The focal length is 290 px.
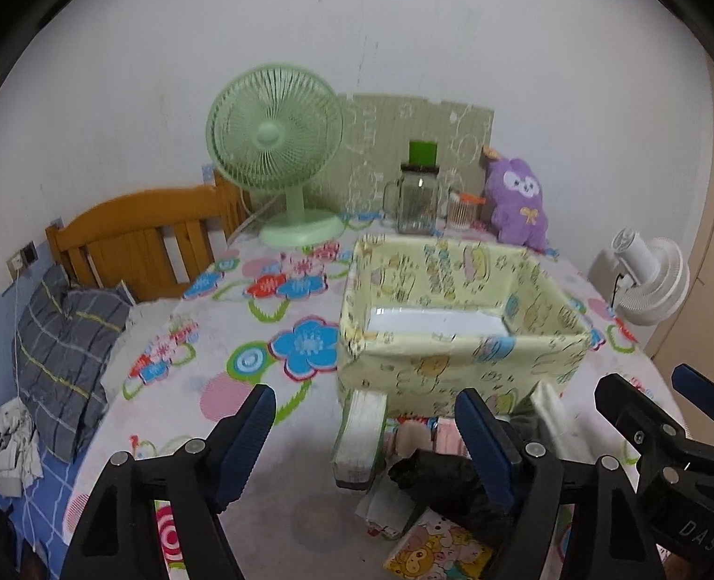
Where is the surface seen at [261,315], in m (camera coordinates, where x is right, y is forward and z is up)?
(-0.119, 0.344, -0.031)

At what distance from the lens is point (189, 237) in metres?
0.664

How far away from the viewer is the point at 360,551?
5.18 inches

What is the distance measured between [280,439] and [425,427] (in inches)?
4.68

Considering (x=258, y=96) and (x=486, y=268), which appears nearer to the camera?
(x=486, y=268)

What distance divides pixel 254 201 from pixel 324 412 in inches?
22.33

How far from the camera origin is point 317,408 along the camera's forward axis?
9.30 inches

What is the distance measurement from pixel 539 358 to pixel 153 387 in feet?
1.194

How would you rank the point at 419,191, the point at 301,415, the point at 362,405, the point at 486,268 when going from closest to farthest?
the point at 362,405
the point at 301,415
the point at 486,268
the point at 419,191

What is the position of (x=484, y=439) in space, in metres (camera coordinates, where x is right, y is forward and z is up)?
(0.041, 0.077, -0.048)

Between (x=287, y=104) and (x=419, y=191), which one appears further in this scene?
(x=419, y=191)

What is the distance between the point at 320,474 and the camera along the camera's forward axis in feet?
0.601

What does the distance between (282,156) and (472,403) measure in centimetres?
41.0

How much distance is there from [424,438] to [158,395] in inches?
10.44

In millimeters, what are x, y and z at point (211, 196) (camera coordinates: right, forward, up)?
(-345, 597, 227)

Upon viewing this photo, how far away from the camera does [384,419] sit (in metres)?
0.154

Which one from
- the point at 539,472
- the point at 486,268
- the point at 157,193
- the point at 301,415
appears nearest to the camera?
the point at 539,472

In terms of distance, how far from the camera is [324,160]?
422mm

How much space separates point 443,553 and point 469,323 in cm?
24.8

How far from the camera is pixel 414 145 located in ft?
1.508

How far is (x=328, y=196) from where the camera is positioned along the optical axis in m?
0.643

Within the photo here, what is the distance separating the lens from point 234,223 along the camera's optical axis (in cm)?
63.3

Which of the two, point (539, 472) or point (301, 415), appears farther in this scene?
point (301, 415)
